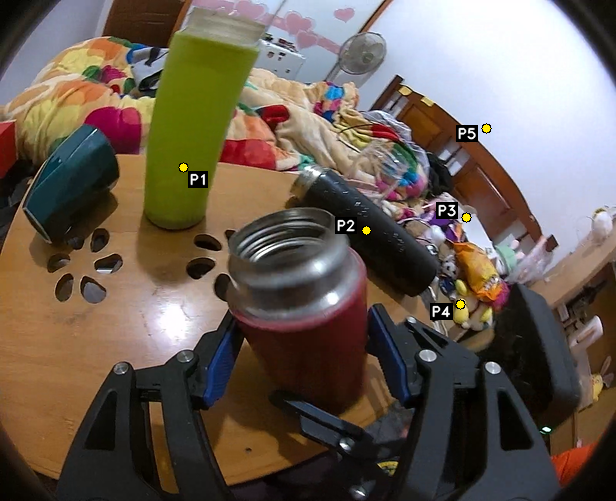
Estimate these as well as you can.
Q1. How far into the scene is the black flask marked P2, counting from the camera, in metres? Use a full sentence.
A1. From where the picture was taken, the black flask marked P2 is about 0.26 m away.

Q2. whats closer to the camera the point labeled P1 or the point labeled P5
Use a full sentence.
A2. For the point labeled P1 versus the point labeled P5, closer to the camera is the point labeled P1.

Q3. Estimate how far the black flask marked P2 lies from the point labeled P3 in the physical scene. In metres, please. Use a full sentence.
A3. The distance separating the point labeled P3 and the black flask marked P2 is roughly 0.96 m.

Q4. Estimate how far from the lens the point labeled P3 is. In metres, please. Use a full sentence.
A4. The point labeled P3 appears at a camera distance of 0.93 m.

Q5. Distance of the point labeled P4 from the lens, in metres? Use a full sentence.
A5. Relative to the camera, the point labeled P4 sits at a depth of 0.71 m.

